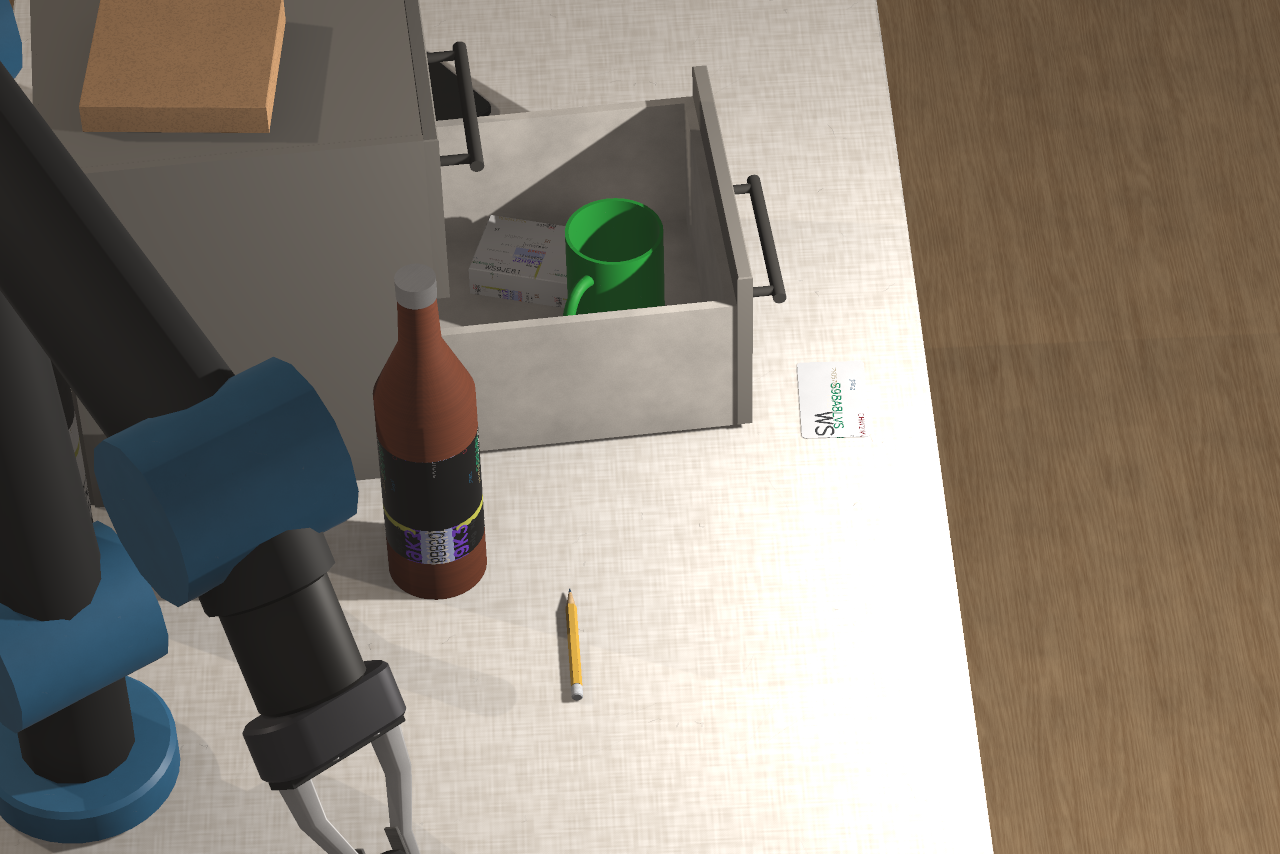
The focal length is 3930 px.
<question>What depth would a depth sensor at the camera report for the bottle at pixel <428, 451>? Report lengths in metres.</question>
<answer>2.89 m</answer>
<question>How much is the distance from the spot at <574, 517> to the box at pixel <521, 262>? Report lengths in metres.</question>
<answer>0.26 m</answer>
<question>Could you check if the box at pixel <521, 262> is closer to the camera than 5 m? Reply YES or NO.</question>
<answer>YES</answer>
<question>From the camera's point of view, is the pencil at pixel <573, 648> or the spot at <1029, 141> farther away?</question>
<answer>The spot at <1029, 141></answer>
